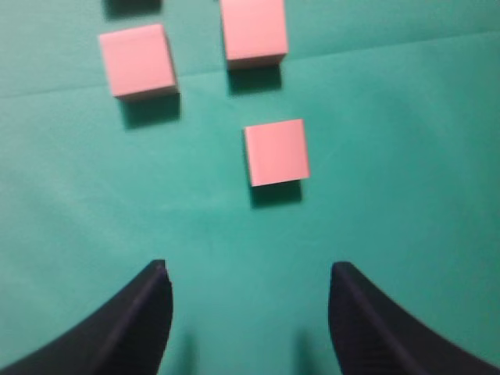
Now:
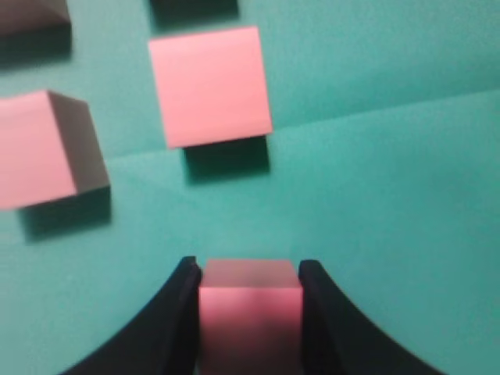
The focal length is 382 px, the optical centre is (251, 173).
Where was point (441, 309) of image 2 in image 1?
[387, 182]
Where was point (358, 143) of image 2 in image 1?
[337, 72]
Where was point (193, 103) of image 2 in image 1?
[243, 33]
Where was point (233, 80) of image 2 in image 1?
[266, 20]
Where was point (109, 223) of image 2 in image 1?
[179, 118]
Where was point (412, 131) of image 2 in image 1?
[370, 65]
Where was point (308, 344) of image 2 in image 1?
on the gripper
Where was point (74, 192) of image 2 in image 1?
[173, 83]
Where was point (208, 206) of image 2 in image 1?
[242, 110]
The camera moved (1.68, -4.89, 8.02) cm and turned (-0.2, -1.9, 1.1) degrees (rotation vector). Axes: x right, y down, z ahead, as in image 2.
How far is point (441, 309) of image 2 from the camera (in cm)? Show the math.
In image 1: (387, 182)
Lens distortion: small
Without the rotation = (387, 182) rotated by (0.2, 1.9, -1.1) degrees = (402, 178)
Parallax in y = 178 - 309 = -131 px
Pixels from centre = 178 - 173 = 5 px
Depth = (focal length · move down - pixels from centre · move ahead) / parallax = (382 · (-4.89) - 5 · 8.02) / (-131) = (-1867.98 - 40.1) / (-131) = -1908.08 / (-131) = 14.6 cm
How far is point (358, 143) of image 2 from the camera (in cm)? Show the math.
In image 1: (337, 72)
Lens distortion: small
Without the rotation = (337, 72) rotated by (0.2, 1.9, -1.1) degrees = (349, 68)
Parallax in y = 68 - 143 = -75 px
Pixels from centre = 68 - 173 = -105 px
Depth = (focal length · move down - pixels from centre · move ahead) / parallax = (382 · (-4.89) - (-105) · 8.02) / (-75) = (-1867.98 - (-842.1)) / (-75) = -1025.88 / (-75) = 13.7 cm
